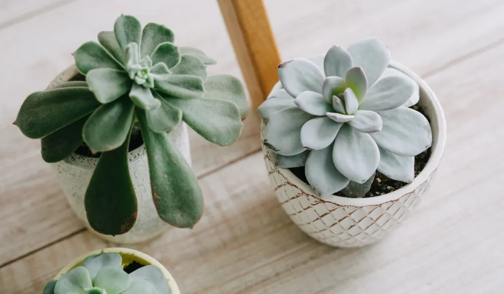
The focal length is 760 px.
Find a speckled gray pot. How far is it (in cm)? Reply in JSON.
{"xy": [140, 178], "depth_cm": 46.4}
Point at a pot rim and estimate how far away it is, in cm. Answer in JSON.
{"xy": [423, 173], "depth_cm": 44.2}
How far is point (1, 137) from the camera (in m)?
0.569
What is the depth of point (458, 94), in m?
0.578
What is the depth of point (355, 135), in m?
0.427
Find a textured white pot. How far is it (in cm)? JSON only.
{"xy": [359, 211], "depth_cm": 44.3}
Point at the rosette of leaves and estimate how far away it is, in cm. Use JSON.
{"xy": [141, 104], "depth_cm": 39.3}
